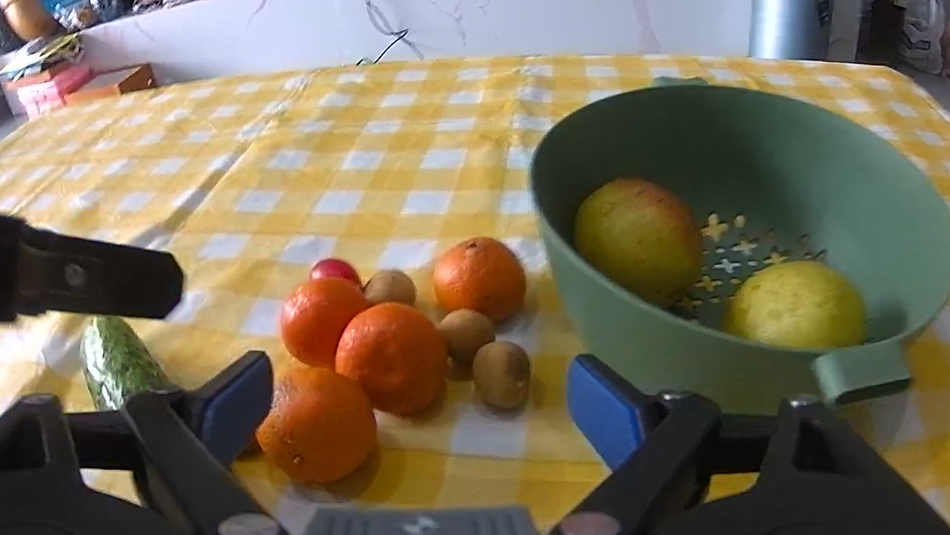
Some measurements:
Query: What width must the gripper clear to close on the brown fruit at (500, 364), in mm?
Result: approximately 24mm
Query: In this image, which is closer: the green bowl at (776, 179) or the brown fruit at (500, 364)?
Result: the brown fruit
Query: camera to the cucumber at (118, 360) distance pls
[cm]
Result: approximately 23.8cm
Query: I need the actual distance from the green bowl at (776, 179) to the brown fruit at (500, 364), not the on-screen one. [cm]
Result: approximately 19.5cm
